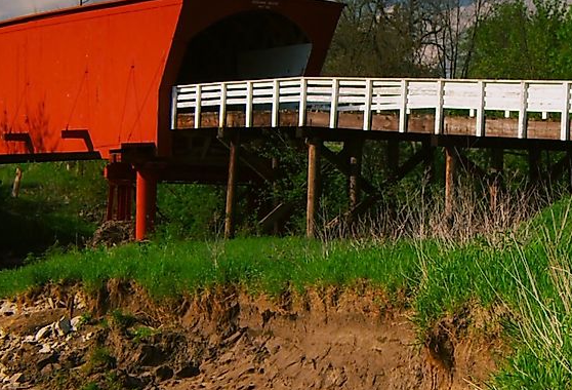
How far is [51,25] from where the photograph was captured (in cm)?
2679

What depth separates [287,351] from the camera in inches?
483

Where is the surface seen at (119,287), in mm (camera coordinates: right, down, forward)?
(-2474, 1405, 16071)

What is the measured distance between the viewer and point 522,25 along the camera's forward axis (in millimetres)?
40893

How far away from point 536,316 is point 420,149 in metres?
14.5

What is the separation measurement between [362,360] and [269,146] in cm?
1385

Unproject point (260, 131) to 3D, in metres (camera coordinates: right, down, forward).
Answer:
(-0.52, -1.36, 23.08)

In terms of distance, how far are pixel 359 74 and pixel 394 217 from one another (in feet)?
84.9

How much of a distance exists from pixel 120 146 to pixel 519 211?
1497 centimetres

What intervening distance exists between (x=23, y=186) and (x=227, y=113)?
34441 millimetres

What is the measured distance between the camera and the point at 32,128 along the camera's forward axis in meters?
27.5

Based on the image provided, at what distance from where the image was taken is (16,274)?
1943cm

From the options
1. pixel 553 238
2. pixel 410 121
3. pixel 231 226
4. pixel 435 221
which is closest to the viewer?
pixel 553 238

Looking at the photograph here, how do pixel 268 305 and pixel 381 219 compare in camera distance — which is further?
pixel 381 219

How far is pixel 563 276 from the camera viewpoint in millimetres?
6866

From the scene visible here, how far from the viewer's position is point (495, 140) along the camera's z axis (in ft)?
59.9

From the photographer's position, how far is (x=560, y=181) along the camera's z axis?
61.4 feet

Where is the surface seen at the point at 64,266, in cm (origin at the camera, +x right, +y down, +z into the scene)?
(-371, 122, 1822)

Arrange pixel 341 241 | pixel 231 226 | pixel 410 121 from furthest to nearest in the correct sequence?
pixel 231 226 → pixel 410 121 → pixel 341 241

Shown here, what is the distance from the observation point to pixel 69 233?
1767 inches

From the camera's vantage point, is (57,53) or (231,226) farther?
(57,53)

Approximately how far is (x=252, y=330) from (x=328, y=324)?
1.64 m

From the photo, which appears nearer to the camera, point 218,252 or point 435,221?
point 435,221
